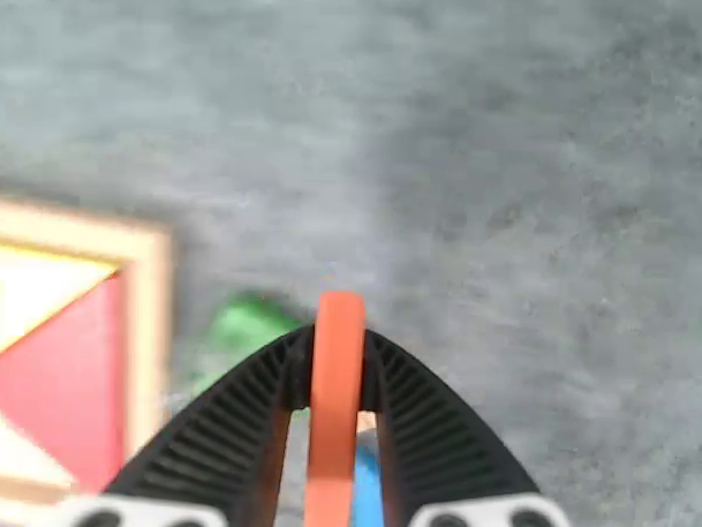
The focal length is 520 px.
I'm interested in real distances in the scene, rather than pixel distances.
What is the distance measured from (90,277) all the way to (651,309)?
0.532 feet

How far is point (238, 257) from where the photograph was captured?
0.503ft

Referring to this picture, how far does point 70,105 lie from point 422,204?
97 mm

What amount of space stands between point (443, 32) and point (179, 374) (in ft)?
0.420

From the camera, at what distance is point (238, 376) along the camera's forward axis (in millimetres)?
104

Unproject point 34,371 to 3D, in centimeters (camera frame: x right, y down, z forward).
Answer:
(-9.8, 3.3, 16.2)

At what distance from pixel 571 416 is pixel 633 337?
0.111ft

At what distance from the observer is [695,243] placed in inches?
5.74

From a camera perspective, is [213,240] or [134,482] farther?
[213,240]

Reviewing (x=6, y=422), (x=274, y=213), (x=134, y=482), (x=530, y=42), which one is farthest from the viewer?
(x=6, y=422)

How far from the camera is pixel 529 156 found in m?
0.138

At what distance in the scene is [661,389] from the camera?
16.6cm

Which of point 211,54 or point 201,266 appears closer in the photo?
point 211,54

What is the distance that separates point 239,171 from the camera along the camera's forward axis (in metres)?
0.142

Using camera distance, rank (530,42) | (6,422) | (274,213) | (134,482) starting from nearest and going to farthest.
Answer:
(134,482), (530,42), (274,213), (6,422)

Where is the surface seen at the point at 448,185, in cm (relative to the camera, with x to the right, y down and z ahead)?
(2.7, -2.1, 14.2)

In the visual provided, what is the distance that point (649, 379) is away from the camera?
0.541 feet

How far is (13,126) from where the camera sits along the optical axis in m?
0.141

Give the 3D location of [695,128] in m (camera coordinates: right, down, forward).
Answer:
(0.088, -0.034, 0.133)

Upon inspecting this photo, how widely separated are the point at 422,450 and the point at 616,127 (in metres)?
0.097

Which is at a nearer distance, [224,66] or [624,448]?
[224,66]

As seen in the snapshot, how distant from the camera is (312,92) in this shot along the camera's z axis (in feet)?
0.437

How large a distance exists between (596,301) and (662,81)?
6.2cm
